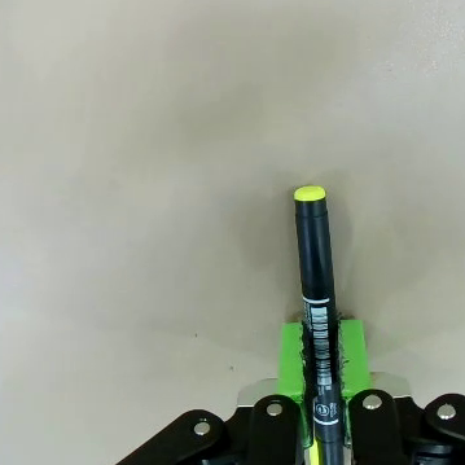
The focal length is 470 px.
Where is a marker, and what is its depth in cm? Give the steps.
Location: (323, 381)
Opposite edges: (305, 340), (337, 338)
Apparent size = sqrt((337 - 305)**2 + (340 - 338)**2) = 32 px
Actual size ~ 1.0 cm
Distance from the camera = focal length * actual size / apparent size = 470 * 1.0 / 32 = 14.7 cm
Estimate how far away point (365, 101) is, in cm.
13.4
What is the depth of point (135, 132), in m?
0.140
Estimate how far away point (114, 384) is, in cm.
17.4
